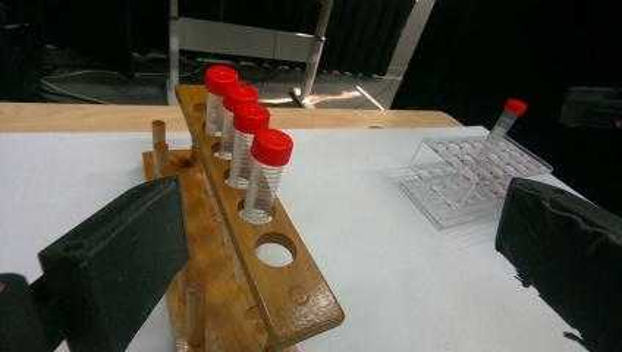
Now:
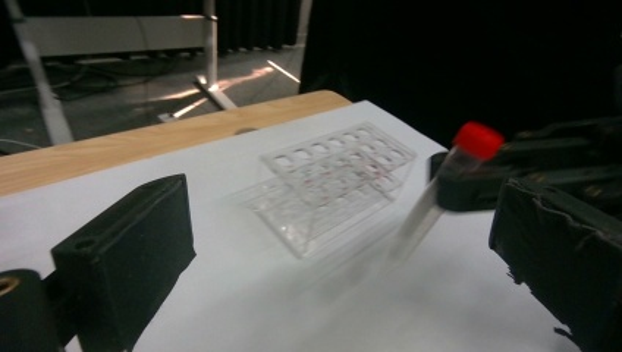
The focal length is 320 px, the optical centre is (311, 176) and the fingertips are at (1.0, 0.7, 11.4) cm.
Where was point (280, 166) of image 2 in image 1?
[442, 149]
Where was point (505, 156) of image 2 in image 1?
out of view
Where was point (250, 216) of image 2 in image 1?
[396, 189]
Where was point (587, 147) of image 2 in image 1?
out of view
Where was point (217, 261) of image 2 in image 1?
[371, 213]
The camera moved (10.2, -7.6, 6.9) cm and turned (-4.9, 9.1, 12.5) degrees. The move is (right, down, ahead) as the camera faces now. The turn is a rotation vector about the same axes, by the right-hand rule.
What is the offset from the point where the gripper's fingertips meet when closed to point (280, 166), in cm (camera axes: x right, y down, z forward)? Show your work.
In image 1: (442, 149)
Lens distortion: small
With the camera's turn undone = (442, 149) rotated by (4.9, -9.1, -12.5) degrees = (376, 102)
Shift in x = 376 − 280 = 96 px
Pixels from centre = 376 − 311 = 65 px
Depth = (focal length × move right − pixels from centre × move ahead) ÷ shift = (320 × 10.2 − 65 × 6.9) ÷ 96 = (3264 − 448.5) ÷ 96 = 2815.5 ÷ 96 = 29.3 cm
Right of the camera = (x − centre x) × depth ÷ focal length = (280 − 311) × 29.3 ÷ 320 = -2.8 cm
Down from the camera = (y − centre y) × depth ÷ focal length = (166 − 176) × 29.3 ÷ 320 = -0.9 cm
Offset = (right, down, depth) − fingertips = (-2.8, -0.9, 29.3) − (1.0, 0.7, 11.4) = (-3.8, -1.6, 17.9) cm
Between the fingers? no
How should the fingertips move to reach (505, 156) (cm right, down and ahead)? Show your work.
In image 1: out of view, so can't triangulate
Depth by eye ≈ 19.4 cm
Right of the camera ≈ 11.9 cm
Down from the camera ≈ -1.3 cm
Offset = (right, down, depth) − fingertips = (11.9, -1.3, 19.4) − (1.0, 0.7, 11.4) = (10.9, -2.0, 8.0) cm
Between the fingers? no
